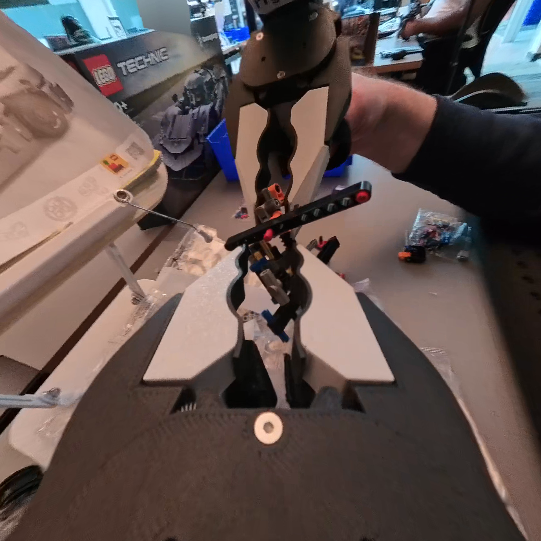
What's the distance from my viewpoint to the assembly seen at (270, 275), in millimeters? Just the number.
139
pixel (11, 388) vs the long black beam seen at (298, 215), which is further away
pixel (11, 388)
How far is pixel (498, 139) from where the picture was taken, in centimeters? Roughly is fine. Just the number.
22
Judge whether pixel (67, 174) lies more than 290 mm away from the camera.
No.
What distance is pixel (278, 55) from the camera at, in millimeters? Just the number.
162
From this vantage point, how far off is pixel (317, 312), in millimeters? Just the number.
84
